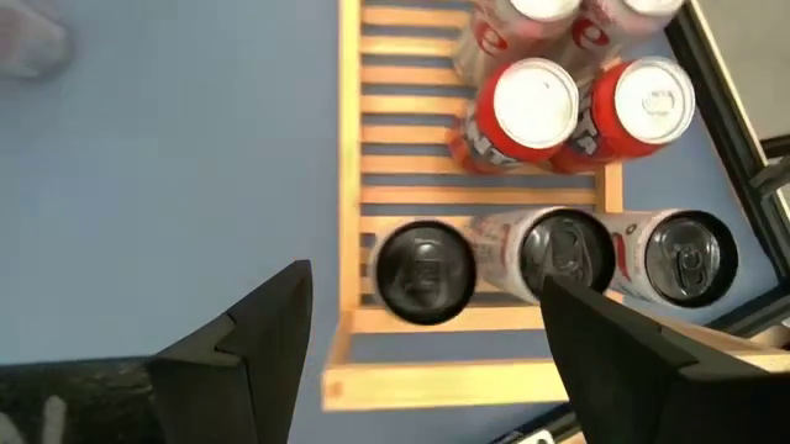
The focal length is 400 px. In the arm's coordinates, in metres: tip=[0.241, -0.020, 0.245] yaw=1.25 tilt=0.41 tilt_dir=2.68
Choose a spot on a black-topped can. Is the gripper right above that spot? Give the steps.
Black-topped can: at (424, 270)
Spot straight below the gripper: (408, 269)
Offset right in the image ~ 0.008 m
Offset up in the image ~ -0.001 m
Image right, in the arm's axes = (cos(yaw), sin(yaw)) = (cos(1.25), sin(1.25)) = (0.315, 0.949)
Image up, in the arm's axes = (-sin(yaw), cos(yaw)) = (-0.949, 0.315)
Move = offset right * image right + offset up * image up = 0.008 * (0.315, 0.949) + (-0.001) * (-0.949, 0.315) = (0.003, 0.007) m
Target = tip + move = (0.241, -0.020) + (0.003, 0.007) = (0.244, -0.013) m
Length of the move = sqrt(0.003**2 + 0.007**2) = 0.008 m
Lined up (within 0.02 m)? 0.008 < 0.02, so yes
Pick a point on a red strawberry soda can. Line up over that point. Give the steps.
Red strawberry soda can: at (637, 104)
Spot straight below the gripper: (408, 269)
Offset right in the image ~ 0.135 m
Offset up in the image ~ 0.097 m
Image right, in the arm's axes = (cos(yaw), sin(yaw)) = (cos(1.25), sin(1.25)) = (0.315, 0.949)
Image up, in the arm's axes = (-sin(yaw), cos(yaw)) = (-0.949, 0.315)
Move = offset right * image right + offset up * image up = 0.135 * (0.315, 0.949) + 0.097 * (-0.949, 0.315) = (-0.050, 0.159) m
Target = tip + move = (0.241, -0.020) + (-0.050, 0.159) = (0.191, 0.139) m
Length of the move = sqrt((-0.050)**2 + 0.159**2) = 0.167 m
Already lined up (within 0.02 m)? 0.167 >= 0.02, so no
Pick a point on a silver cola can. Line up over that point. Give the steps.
Silver cola can: at (514, 26)
Spot straight below the gripper: (408, 269)
Offset right in the image ~ 0.072 m
Offset up in the image ~ 0.158 m
Image right, in the arm's axes = (cos(yaw), sin(yaw)) = (cos(1.25), sin(1.25)) = (0.315, 0.949)
Image up, in the arm's axes = (-sin(yaw), cos(yaw)) = (-0.949, 0.315)
Move = offset right * image right + offset up * image up = 0.072 * (0.315, 0.949) + 0.158 * (-0.949, 0.315) = (-0.127, 0.118) m
Target = tip + move = (0.241, -0.020) + (-0.127, 0.118) = (0.114, 0.098) m
Length of the move = sqrt((-0.127)**2 + 0.118**2) = 0.173 m
Already lined up (within 0.02 m)? 0.173 >= 0.02, so no
